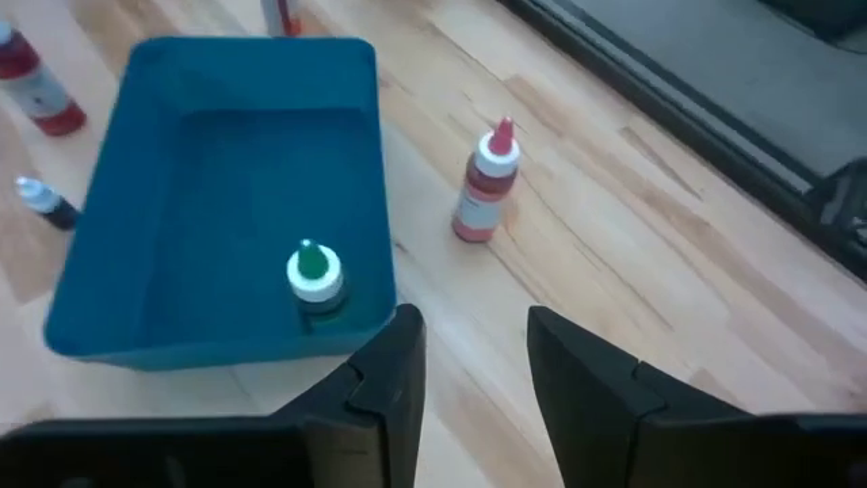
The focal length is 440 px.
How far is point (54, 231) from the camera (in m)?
0.33
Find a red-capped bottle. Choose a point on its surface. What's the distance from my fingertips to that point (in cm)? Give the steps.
Where the fingertips would meet: pixel (477, 322), depth ~ 10.9 cm
Red-capped bottle: pixel (29, 82), depth ~ 32.7 cm
Forward = object depth - fingertip depth = 32.7 - 10.9 = 21.8 cm
Right of the fingertips ~ -31.5 cm
Down from the fingertips ~ -14.2 cm
Straight-line distance = sqrt(forward**2 + right**2 + down**2) = sqrt(21.8**2 + (-31.5)**2 + (-14.2)**2) = 40.9 cm
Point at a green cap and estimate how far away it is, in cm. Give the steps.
Position in the image: (312, 256)
Edge pixels: (313, 241), (313, 278)
Span in pixels = 278 - 241 = 37 px
Real span ~ 1.9 cm
Depth = focal length * real span / span in pixels = 440 * 1.9 / 37 = 22.6 cm
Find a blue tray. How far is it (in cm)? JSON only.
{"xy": [239, 168], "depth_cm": 37.2}
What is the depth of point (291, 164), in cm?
37.9
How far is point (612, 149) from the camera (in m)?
0.42
